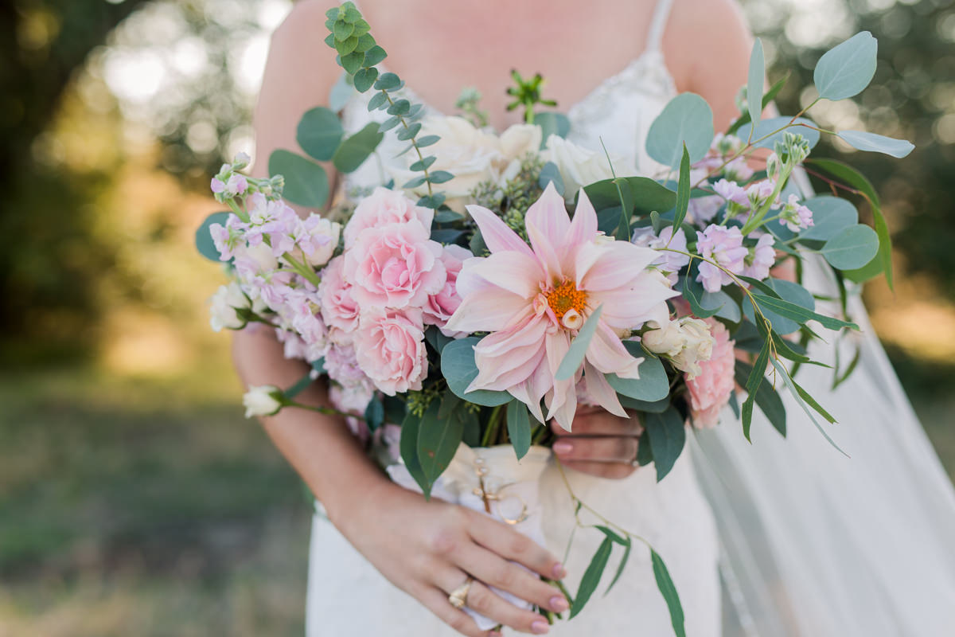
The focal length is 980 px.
Edge to edge, how wide is the ivory ribbon wrap?
A) 4cm
B) 8cm
=> B
What is the longest dimension of the eucalyptus leaf located at 873,201?
A) 15cm
B) 7cm
C) 5cm
D) 10cm
=> D
What's the depth to the ivory ribbon wrap?
A) 34cm
B) 163cm
C) 74cm
D) 357cm
=> C
distance from the ivory ribbon wrap located at 491,489 to the eucalyptus leaf located at 873,201?
A) 75cm
B) 35cm
=> B
How far into the scene is the eucalyptus leaf located at 873,201, counting from the camera?
A) 69cm
B) 104cm
=> A
